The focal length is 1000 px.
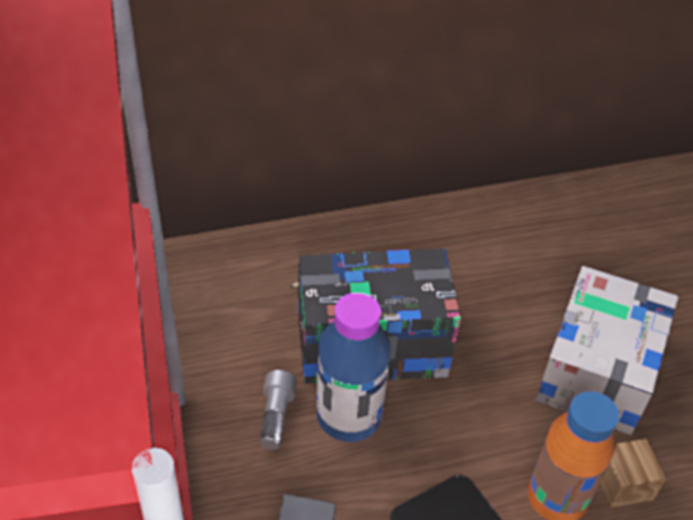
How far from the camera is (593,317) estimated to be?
77.1 centimetres

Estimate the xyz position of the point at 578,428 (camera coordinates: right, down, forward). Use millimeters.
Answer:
(146, 107, 649)

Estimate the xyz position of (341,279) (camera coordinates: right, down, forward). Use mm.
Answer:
(-4, 15, 760)

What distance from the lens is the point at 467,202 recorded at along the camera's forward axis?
92.8cm

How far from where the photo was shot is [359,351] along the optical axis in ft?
2.237

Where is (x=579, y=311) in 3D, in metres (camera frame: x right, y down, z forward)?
(0.175, 0.039, 0.774)

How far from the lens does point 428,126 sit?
44.95 inches

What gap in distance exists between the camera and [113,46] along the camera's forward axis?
373mm

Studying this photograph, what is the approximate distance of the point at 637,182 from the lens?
37.49 inches

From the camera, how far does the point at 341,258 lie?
2.536ft

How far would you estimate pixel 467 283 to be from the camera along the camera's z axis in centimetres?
86.5

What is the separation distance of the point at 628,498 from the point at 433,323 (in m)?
0.183

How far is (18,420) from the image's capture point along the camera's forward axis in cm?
26.6
